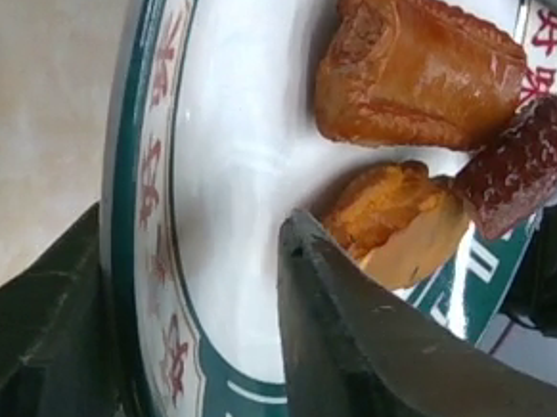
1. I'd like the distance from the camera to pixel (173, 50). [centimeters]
About 11.2 cm.
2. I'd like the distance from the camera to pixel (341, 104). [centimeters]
About 16.3 cm.
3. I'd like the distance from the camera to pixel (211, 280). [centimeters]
About 15.3 cm.
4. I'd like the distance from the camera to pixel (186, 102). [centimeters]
About 13.0 cm.
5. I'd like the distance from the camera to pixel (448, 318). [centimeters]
About 23.7 cm.
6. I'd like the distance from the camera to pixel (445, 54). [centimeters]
About 17.6 cm.
